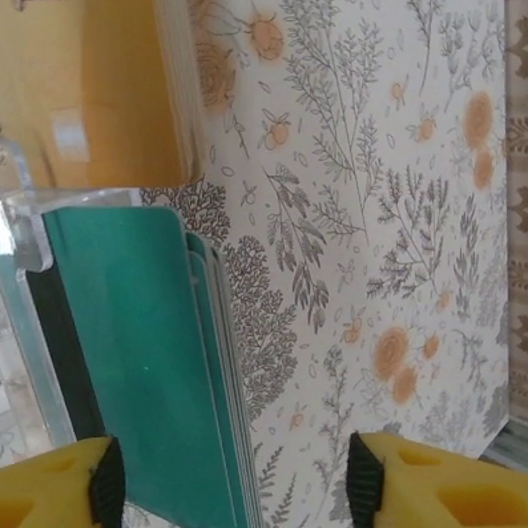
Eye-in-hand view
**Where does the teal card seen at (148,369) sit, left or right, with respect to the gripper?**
left

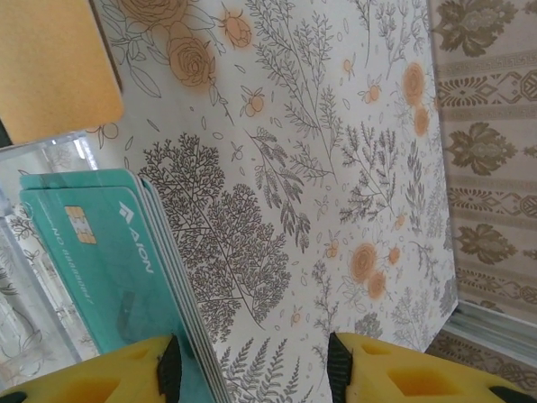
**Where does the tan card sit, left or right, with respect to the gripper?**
left

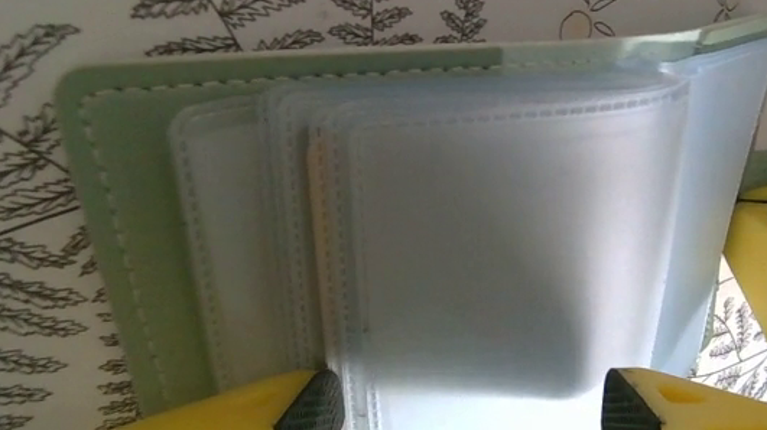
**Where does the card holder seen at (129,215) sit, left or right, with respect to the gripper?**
left

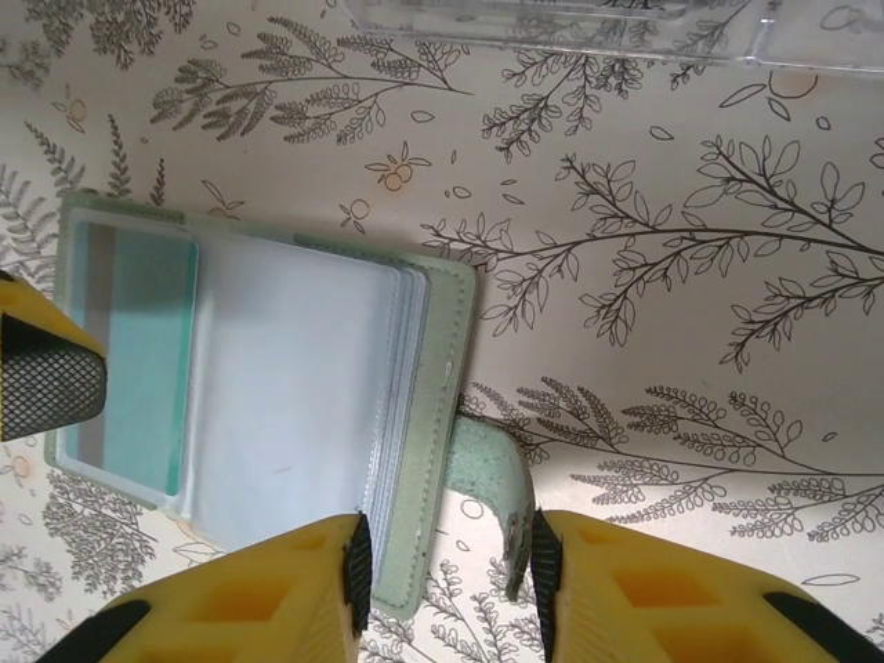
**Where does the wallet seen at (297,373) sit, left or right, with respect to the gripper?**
left

